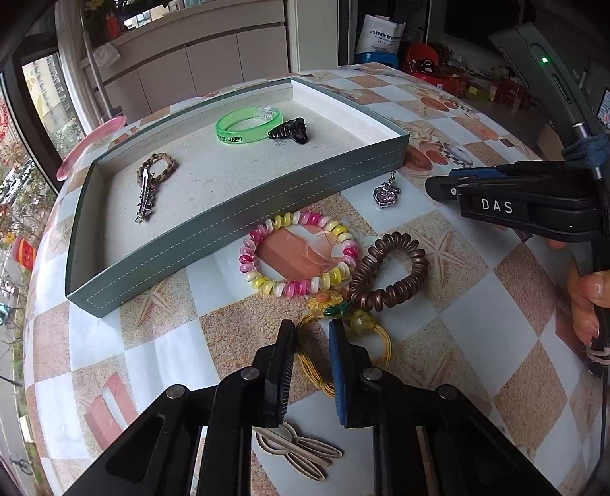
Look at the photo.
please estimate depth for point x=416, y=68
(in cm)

about 136.5 cm

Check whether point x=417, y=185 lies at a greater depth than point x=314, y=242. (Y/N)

Y

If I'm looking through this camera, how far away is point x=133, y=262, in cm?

about 12.1 cm

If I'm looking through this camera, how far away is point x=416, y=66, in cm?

about 135.7 cm

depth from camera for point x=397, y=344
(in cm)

about 11.9 cm

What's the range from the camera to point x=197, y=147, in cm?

about 23.6 cm

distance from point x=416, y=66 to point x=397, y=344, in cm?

about 207.5 cm

